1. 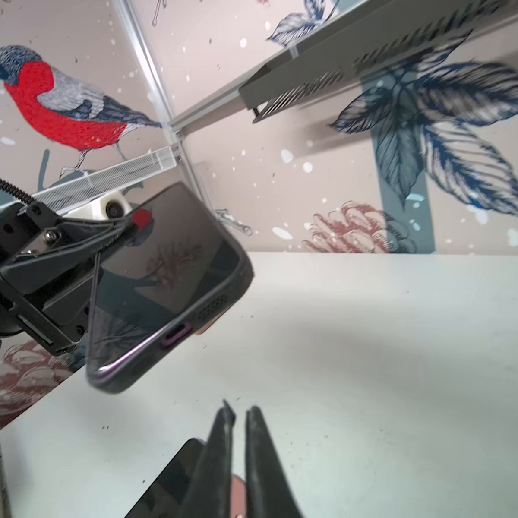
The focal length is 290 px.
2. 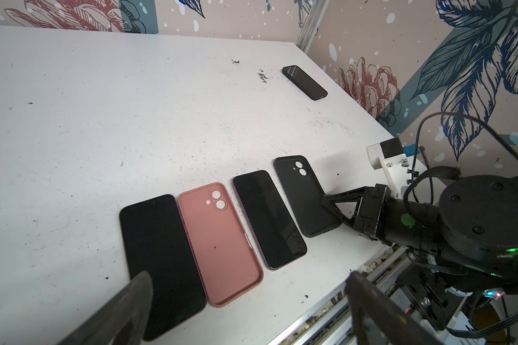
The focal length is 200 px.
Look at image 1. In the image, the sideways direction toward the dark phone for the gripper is left.
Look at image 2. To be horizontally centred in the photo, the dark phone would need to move right.
